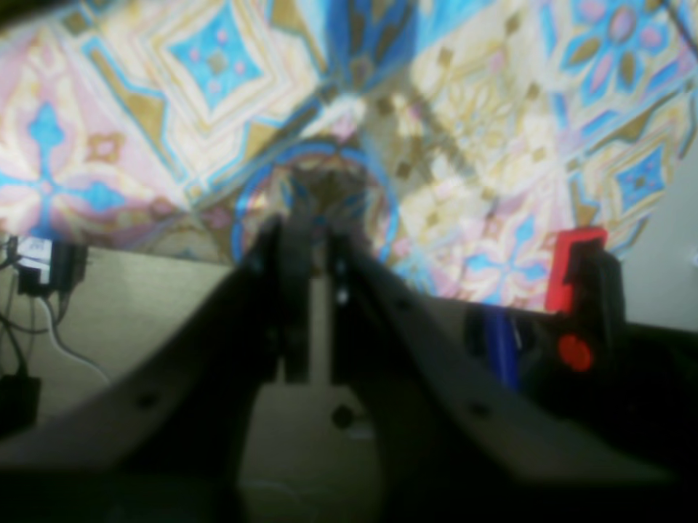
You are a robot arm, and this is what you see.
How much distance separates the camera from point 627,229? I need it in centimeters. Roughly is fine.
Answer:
26 cm.
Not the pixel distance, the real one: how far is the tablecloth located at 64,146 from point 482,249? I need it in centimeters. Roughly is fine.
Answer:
About 21 cm, straight-line.
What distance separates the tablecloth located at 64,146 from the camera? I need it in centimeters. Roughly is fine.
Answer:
I'd say 15 cm.
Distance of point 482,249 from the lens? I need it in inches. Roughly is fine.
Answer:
Roughly 9 in.
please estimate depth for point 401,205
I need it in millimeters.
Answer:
That's 211 mm.
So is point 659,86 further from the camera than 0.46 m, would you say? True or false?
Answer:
false
